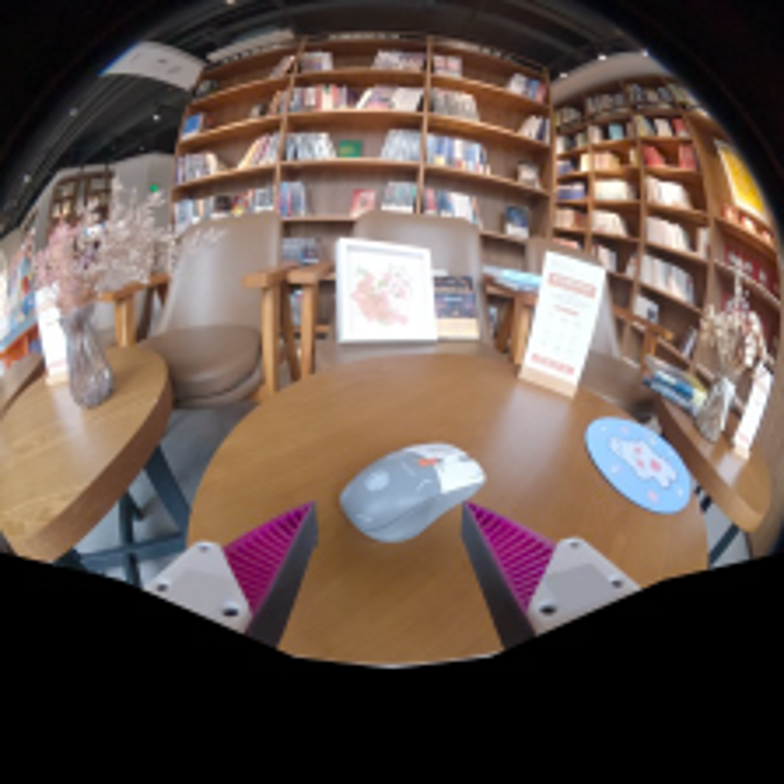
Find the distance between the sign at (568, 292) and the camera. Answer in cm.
It's 39.9 centimeters away.
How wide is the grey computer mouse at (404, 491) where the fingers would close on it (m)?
0.061 meters or so.
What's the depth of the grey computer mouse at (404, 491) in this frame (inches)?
About 8.5 inches from the camera.
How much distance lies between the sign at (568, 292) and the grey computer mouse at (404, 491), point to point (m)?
They're about 0.392 meters apart.
